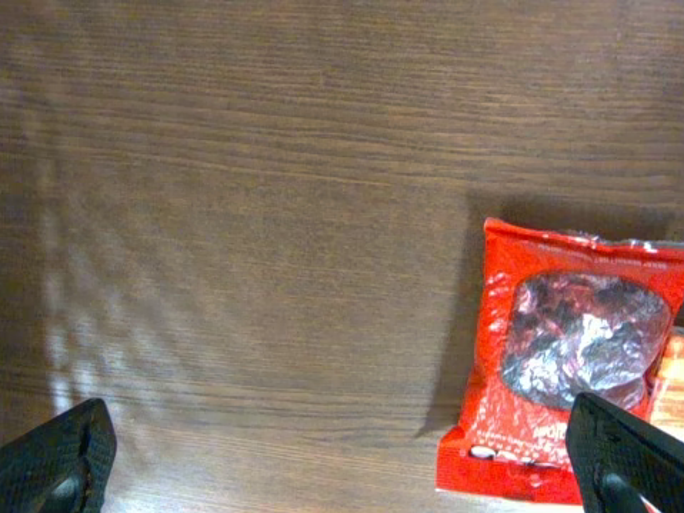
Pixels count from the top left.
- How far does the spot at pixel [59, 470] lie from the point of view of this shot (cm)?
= 7.7
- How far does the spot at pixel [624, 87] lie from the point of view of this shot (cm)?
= 24.9
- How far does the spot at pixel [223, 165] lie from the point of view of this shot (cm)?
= 28.1
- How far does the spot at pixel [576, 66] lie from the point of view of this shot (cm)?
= 25.0
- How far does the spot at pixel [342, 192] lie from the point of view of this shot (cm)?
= 27.6
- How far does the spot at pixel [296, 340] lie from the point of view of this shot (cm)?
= 29.7
